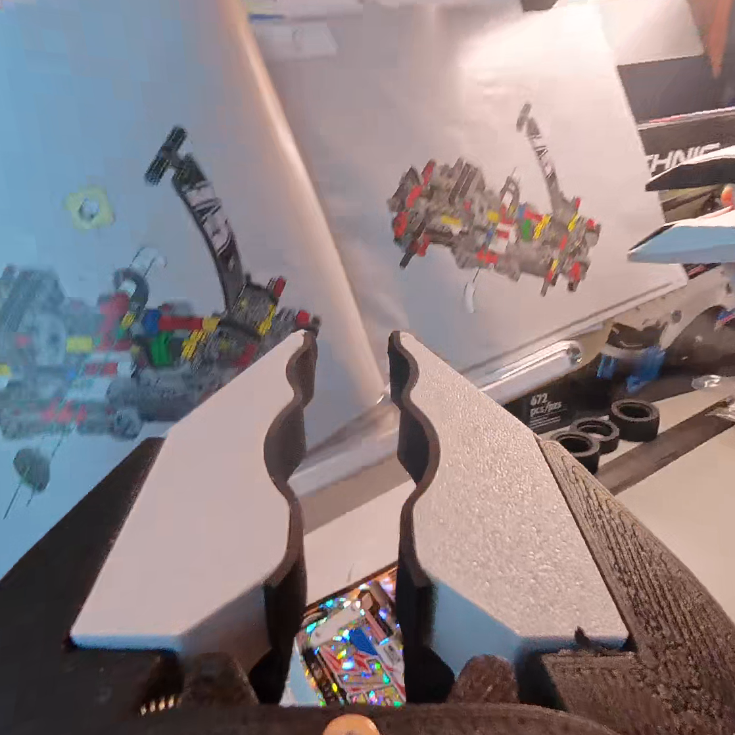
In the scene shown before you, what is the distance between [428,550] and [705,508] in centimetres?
42.5

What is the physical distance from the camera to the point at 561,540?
0.08 metres

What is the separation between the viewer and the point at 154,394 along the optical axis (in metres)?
0.19

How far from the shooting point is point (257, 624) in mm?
68

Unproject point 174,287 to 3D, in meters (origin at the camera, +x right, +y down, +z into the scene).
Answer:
(-0.072, -0.029, 0.196)

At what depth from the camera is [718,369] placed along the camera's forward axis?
0.56m

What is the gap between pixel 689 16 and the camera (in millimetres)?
518

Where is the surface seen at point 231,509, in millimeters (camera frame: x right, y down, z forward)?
(-21, 22, 79)

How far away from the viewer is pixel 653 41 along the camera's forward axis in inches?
20.12

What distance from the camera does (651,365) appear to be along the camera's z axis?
528 mm

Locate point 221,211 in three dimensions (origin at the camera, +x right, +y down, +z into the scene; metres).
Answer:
(-0.057, -0.059, 0.205)

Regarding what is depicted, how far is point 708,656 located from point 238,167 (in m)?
0.21

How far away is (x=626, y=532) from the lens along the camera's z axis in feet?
0.25

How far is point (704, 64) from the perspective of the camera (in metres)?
0.52
